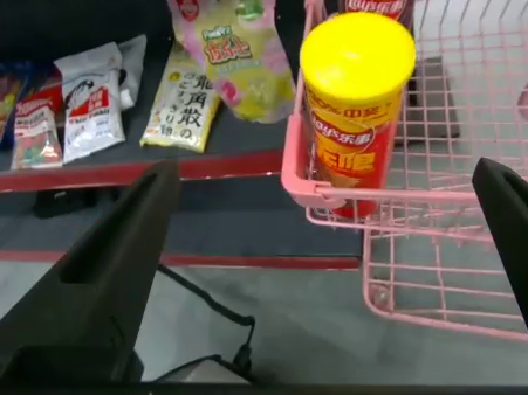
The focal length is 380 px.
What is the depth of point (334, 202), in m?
0.30
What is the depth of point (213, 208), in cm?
105.7
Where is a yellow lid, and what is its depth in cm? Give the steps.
Location: (357, 56)
Opposite edges: (300, 56), (415, 56)
Apparent size = 415 - 300 = 115 px
Physical size ≈ 6.6 cm
Depth = focal length × physical size / apparent size = 380 × 6.6 / 115 = 21.8 cm
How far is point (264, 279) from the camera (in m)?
1.04
